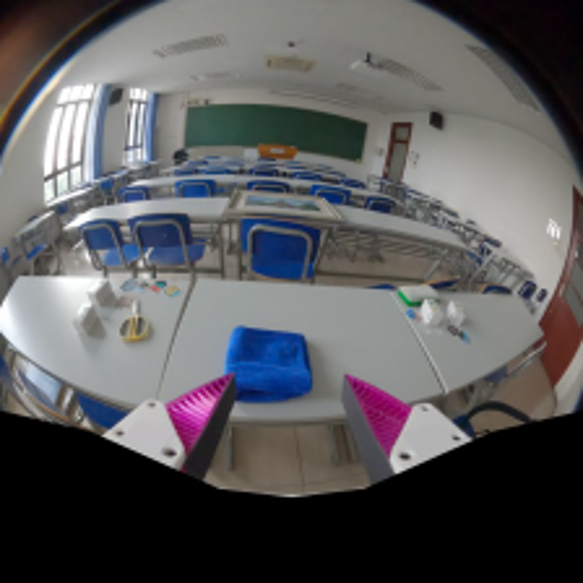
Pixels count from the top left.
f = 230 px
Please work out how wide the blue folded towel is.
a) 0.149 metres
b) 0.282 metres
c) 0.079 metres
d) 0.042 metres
a)

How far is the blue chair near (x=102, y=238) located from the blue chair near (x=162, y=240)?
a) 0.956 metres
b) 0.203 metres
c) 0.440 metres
c)

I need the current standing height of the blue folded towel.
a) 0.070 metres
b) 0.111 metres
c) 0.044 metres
c)

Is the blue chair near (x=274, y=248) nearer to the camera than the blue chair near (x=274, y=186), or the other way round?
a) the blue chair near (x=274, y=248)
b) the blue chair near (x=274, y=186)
a)

